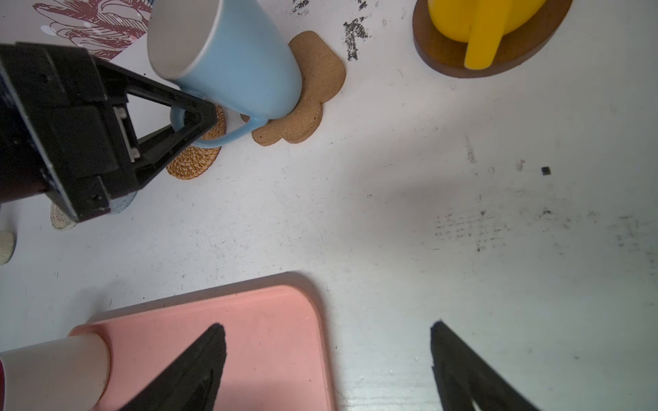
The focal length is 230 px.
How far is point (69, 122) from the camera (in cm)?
9.6
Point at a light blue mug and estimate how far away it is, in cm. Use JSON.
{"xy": [220, 52], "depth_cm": 15.2}
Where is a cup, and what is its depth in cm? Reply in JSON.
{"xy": [474, 22], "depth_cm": 12.4}
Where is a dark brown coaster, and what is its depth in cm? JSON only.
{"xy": [320, 64], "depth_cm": 24.2}
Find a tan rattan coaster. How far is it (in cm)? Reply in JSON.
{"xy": [193, 161], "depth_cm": 29.1}
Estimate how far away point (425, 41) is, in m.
0.198
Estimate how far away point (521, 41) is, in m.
0.170
